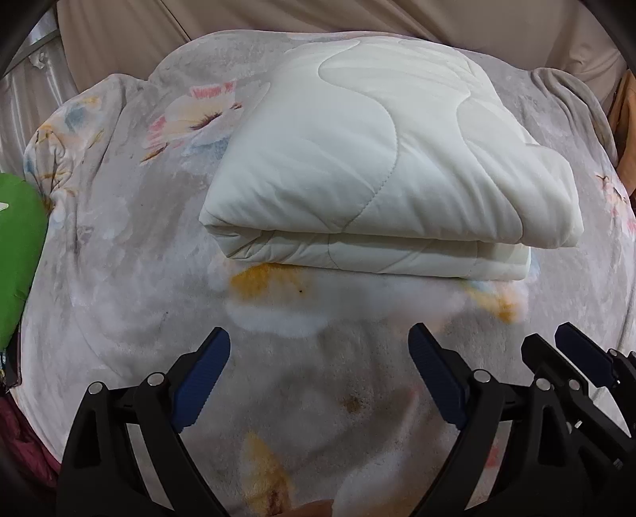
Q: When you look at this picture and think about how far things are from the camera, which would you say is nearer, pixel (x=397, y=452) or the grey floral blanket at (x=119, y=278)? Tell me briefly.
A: Looks like pixel (x=397, y=452).
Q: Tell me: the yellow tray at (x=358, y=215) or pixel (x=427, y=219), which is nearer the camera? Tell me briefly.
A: I don't see the yellow tray anywhere in the frame.
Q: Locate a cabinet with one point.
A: The camera can't see the cabinet from here.
